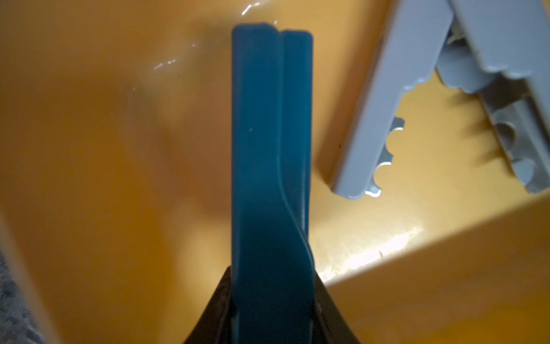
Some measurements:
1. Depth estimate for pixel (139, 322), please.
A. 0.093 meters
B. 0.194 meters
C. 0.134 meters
A
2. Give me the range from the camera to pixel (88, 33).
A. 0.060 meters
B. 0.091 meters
B
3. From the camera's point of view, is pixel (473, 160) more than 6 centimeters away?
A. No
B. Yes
B
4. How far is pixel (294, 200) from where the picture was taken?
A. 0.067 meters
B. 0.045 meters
A
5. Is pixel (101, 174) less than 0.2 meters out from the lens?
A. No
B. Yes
B
